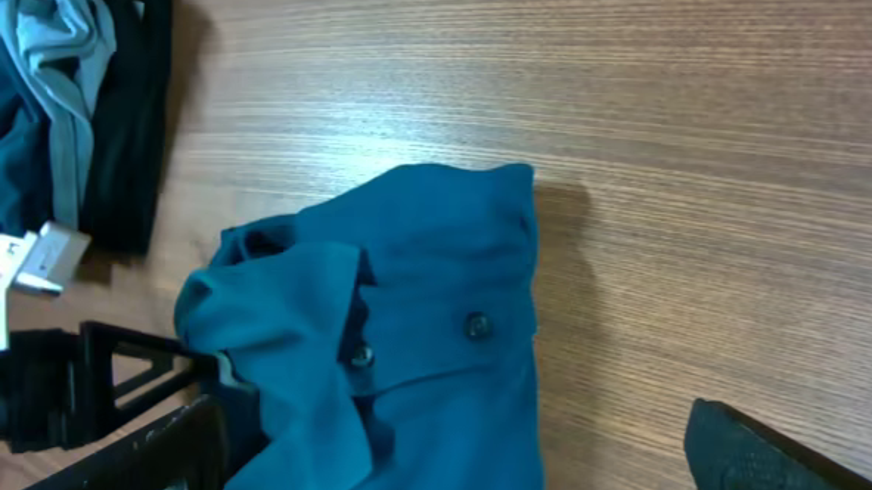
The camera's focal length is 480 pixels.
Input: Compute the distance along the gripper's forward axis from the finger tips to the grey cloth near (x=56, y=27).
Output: ~304 millimeters
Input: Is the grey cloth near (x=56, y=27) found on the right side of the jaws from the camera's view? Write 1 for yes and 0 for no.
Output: 0
